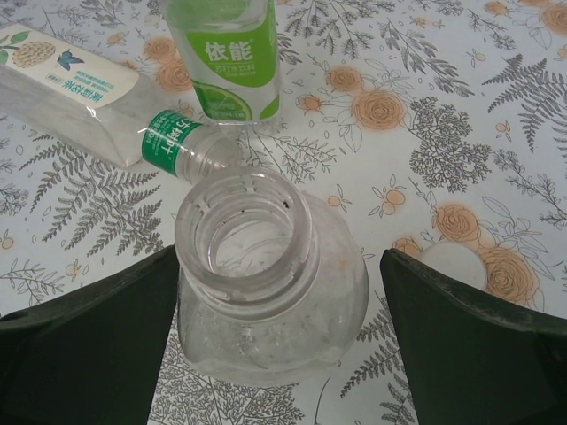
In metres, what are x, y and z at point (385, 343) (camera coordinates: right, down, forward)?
(0.058, 0.077, 0.201)

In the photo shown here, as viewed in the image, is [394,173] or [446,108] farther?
[446,108]

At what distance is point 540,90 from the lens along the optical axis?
0.889ft

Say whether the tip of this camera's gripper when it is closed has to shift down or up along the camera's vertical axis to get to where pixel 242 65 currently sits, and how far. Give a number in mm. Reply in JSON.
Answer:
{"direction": "up", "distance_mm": 104}

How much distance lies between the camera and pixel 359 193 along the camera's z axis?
0.799ft

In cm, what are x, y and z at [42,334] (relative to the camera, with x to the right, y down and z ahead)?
(-4.4, 2.3, 6.3)

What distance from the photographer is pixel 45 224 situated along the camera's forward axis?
251 millimetres

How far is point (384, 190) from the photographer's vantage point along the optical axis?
9.56 inches

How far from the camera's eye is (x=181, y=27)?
18.5cm

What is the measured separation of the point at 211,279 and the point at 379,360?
0.451 feet

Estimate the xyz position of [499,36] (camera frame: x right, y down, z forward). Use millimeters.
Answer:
(185, -151, 299)

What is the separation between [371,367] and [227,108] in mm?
186

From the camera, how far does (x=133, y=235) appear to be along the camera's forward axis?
0.793 ft

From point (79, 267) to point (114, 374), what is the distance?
173mm

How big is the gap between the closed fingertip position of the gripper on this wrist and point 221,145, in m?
0.108

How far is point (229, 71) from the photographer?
0.206 m

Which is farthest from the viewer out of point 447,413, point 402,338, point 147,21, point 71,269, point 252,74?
point 147,21

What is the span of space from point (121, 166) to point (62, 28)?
0.198 meters

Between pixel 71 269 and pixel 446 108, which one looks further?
pixel 446 108

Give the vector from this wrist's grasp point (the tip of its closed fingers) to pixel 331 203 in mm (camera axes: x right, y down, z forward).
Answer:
(34, -25, 92)

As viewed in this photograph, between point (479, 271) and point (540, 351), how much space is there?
164 millimetres

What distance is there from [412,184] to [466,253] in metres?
0.060

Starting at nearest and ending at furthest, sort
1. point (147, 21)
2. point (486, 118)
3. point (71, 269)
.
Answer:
1. point (71, 269)
2. point (486, 118)
3. point (147, 21)

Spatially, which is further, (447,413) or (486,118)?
(486,118)

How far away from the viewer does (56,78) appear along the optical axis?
0.225 m

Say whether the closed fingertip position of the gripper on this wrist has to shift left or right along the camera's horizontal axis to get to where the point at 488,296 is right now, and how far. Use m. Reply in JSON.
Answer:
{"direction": "right", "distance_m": 0.057}

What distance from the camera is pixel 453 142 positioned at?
0.840 ft
